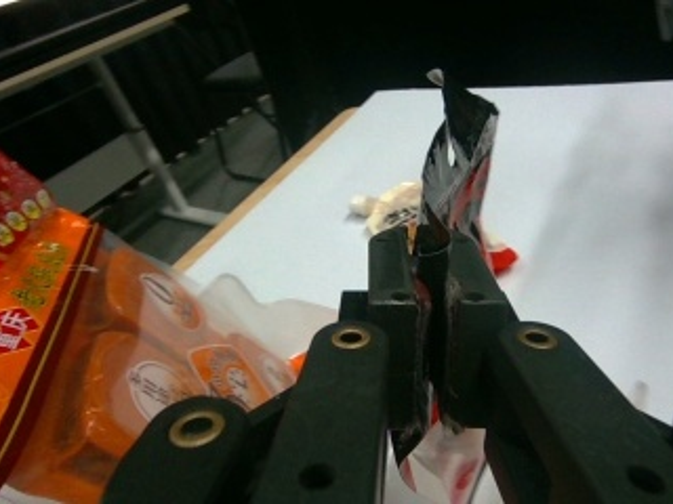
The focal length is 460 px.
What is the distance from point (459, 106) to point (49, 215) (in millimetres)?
189

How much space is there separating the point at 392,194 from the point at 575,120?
9.45 inches

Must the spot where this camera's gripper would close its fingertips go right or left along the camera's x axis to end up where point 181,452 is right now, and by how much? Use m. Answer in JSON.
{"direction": "left", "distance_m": 0.037}

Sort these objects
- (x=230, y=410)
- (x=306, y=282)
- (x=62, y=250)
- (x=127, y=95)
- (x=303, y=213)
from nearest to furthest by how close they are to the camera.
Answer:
(x=230, y=410)
(x=62, y=250)
(x=306, y=282)
(x=303, y=213)
(x=127, y=95)

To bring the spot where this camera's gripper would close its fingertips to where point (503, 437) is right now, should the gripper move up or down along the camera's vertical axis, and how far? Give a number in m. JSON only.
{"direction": "down", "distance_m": 0.022}

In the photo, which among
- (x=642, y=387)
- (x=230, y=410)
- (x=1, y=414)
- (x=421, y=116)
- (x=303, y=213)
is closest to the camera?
(x=230, y=410)

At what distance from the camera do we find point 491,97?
60.9 cm

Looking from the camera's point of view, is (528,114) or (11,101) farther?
(11,101)

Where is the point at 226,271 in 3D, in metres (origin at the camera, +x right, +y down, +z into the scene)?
(-0.108, 0.020, 0.461)

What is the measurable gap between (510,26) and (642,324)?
1.06 metres

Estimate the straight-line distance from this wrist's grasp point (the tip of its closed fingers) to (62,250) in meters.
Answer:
0.16

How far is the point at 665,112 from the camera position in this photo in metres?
0.46

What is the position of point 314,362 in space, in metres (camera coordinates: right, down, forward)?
(-0.003, 0.016, 0.068)

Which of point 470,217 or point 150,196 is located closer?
point 470,217

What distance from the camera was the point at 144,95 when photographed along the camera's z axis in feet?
7.30

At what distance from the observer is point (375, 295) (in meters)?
0.08

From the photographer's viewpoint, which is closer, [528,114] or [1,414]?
[1,414]

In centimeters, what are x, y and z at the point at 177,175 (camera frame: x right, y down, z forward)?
(-77.8, -37.9, 232.6)

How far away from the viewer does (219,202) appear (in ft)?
6.51

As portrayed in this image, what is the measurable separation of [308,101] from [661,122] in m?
1.28

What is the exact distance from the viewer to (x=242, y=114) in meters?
2.74

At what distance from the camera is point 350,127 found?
65.2 centimetres

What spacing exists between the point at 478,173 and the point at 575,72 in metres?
1.17

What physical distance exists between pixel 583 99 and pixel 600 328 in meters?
0.36

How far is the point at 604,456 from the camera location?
0.05m

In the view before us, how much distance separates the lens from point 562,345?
69 mm

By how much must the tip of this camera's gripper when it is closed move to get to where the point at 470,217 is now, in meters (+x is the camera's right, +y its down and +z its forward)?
(0.018, -0.017, 0.013)
